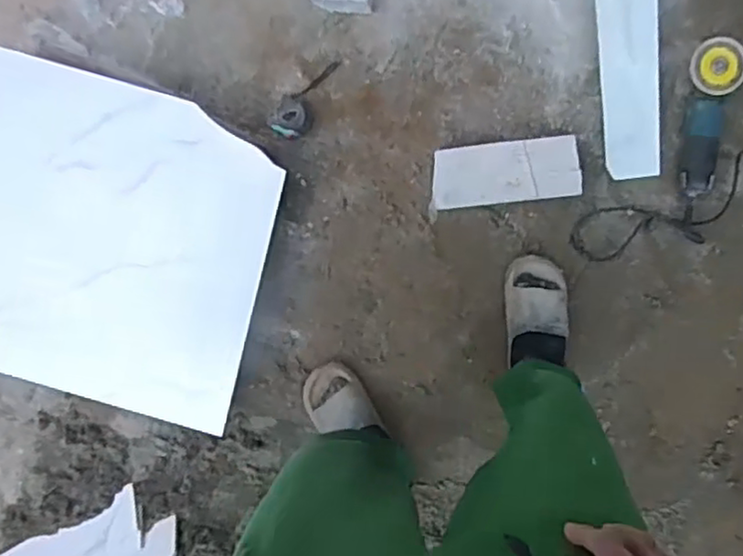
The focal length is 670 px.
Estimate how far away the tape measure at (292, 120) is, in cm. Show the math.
Edge pixels: (288, 95), (288, 139)
Actual size ≈ 8.6 cm
Size in the image = 139 − 95 = 44 px
Distance = focal length × actual size / size in the image = 670 × 8.6 / 44 = 131.0 cm
